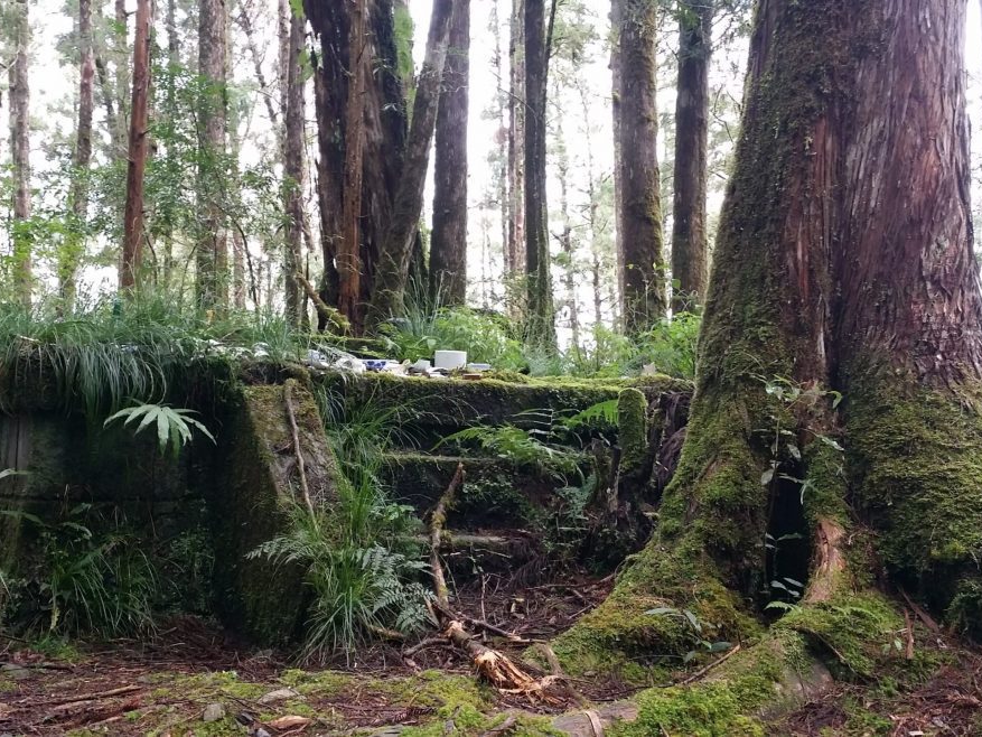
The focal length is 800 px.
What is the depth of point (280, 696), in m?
2.306
